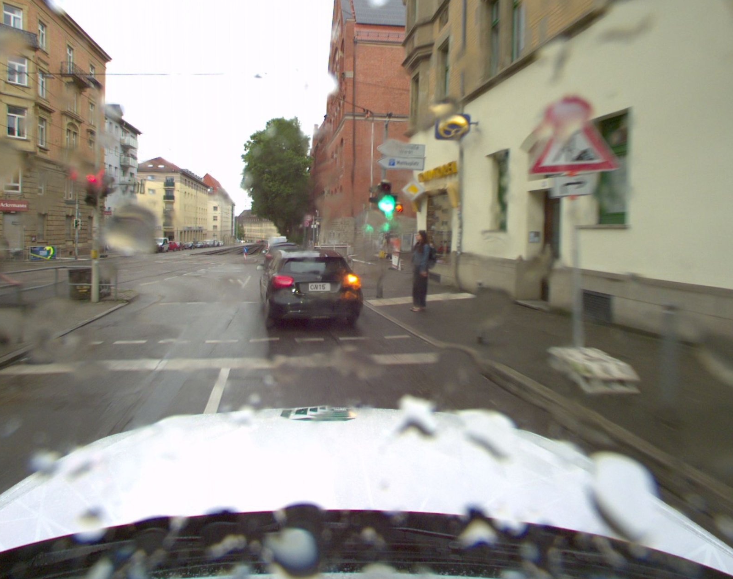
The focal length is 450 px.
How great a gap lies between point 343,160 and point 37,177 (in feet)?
81.3

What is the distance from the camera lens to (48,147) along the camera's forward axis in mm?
30619

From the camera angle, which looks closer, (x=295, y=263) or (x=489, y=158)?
(x=295, y=263)

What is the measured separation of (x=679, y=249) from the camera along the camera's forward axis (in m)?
6.26

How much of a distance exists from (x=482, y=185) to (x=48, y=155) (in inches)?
1353

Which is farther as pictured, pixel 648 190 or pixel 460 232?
pixel 460 232

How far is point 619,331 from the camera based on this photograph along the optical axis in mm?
7089

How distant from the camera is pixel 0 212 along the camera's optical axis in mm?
27149

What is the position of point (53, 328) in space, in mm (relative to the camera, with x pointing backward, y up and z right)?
(-7447, -703, -5632)

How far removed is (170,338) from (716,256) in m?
7.43

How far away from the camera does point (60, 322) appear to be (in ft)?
26.2

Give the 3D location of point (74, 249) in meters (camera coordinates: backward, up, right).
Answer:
(-31.50, 2.93, -22.45)

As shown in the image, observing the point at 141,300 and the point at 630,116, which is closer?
the point at 630,116

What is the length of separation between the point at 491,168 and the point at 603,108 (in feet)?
12.1

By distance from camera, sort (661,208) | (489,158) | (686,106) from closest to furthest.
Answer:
(686,106) → (661,208) → (489,158)

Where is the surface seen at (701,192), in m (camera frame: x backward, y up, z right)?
(-5.89, 1.20, 4.01)

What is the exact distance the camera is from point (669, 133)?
6.25 meters

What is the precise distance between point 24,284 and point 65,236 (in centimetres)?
3502

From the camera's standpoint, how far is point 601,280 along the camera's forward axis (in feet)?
24.7

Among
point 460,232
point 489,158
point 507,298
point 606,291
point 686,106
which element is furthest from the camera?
point 460,232

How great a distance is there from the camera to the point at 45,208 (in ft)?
101

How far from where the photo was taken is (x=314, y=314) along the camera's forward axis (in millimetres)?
7575

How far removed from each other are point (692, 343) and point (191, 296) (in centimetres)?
1094
